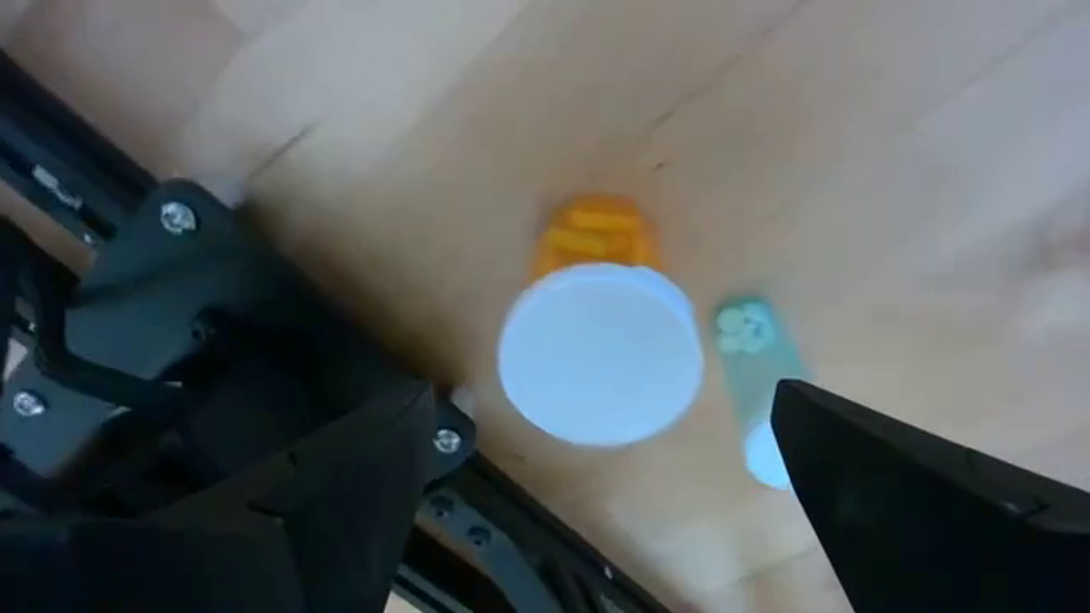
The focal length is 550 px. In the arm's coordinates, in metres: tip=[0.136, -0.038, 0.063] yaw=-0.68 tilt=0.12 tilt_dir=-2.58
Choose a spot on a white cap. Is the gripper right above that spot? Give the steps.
White cap: pixel (600, 339)
Going straight down, the gripper lands at: (597, 360)
Error right in the picture ≈ 0.001 m
Error up in the picture ≈ 0.006 m
Picture right, in the arm's axes = (cos(yaw), sin(yaw)) = (cos(-0.68), sin(-0.68)) = (0.778, -0.629)
Picture up, in the arm's axes = (-sin(yaw), cos(yaw)) = (0.629, 0.778)
Move = error right × picture right + error up × picture up = 0.001 × (0.778, -0.629) + 0.006 × (0.629, 0.778) = (0.005, 0.004) m
Target = tip + move = (0.136, -0.038) + (0.005, 0.004) = (0.141, -0.034) m
Length of the move = √(0.005² + 0.004²) = 0.006 m
Lined up (within 0.02 m)? 0.006 < 0.02, so yes
